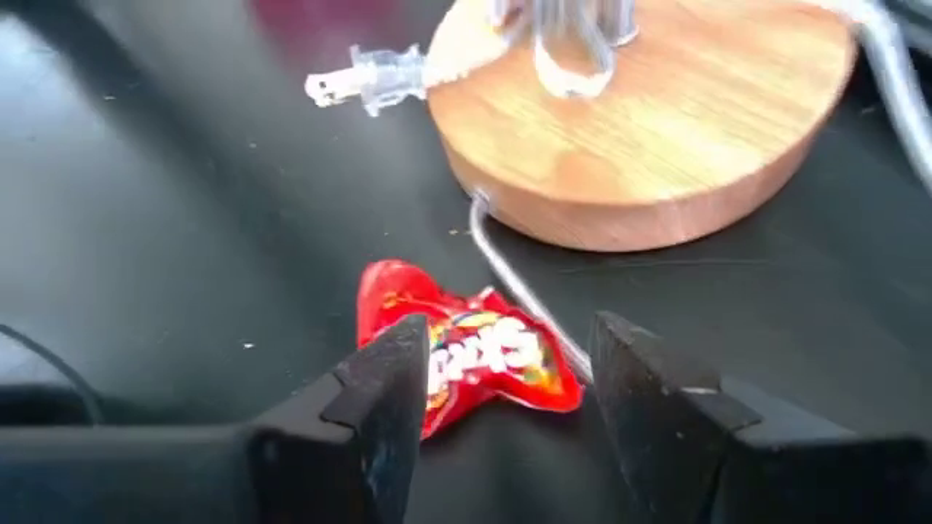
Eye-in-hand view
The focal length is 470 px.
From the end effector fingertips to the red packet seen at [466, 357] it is 2.9cm.
